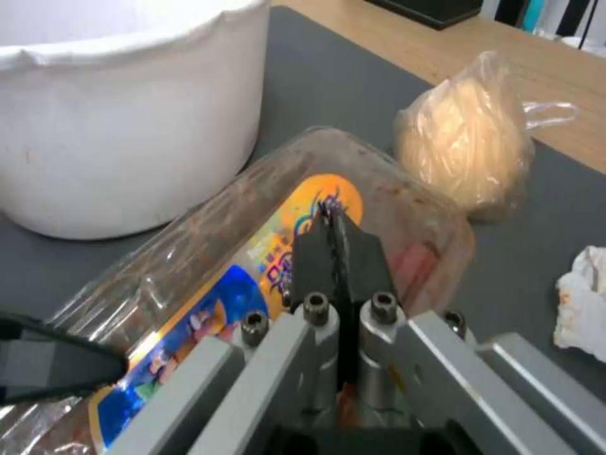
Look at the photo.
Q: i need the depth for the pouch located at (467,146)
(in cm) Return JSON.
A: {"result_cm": 18.3}
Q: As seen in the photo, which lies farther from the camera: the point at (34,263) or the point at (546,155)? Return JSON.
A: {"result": "point at (546,155)"}
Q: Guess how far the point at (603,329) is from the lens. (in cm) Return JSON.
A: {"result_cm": 15.1}
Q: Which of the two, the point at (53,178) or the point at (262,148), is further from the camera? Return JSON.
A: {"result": "point at (262,148)"}
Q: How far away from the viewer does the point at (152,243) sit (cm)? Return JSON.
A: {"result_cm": 18.2}
